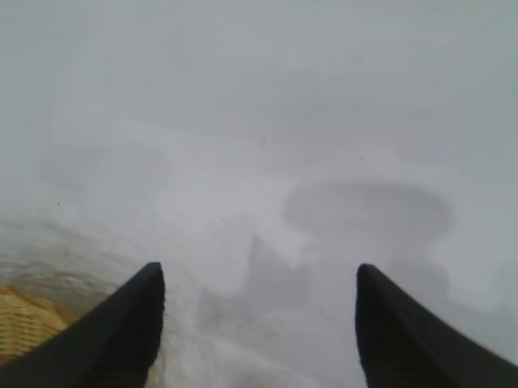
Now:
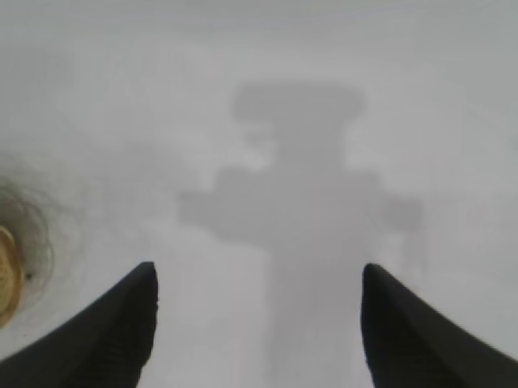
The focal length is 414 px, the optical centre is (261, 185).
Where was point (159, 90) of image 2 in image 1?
[320, 195]
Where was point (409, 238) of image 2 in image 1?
out of view
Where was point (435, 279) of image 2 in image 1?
out of view
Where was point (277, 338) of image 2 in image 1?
out of view
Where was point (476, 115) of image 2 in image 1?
out of view
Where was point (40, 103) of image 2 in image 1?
[178, 206]
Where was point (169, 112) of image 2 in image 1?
[331, 223]
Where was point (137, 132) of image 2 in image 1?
[289, 245]
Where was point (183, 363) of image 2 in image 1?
out of view
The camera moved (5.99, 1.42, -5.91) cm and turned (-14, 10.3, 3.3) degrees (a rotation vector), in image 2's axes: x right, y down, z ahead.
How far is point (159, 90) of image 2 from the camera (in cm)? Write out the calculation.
Same point in image 1: (320, 195)
Lens distortion: small
With the camera's turn undone = (320, 195) rotated by (14, -10.3, -3.3) degrees = (243, 91)
Disparity in x = 243 − 159 = 84 px
Pixels from centre = 243 − 261 = -18 px
Depth = (focal length × move right − pixels from centre × move ahead) ÷ disparity = (414 × 5.99 − (-18) × (-5.91)) ÷ 84 = (2479.86 − 106.38) ÷ 84 = 2373.48 ÷ 84 = 28.3 cm
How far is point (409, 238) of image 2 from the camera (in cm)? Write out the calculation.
Same point in image 1: out of view, so can't triangulate
Depth ≈ 30.7 cm
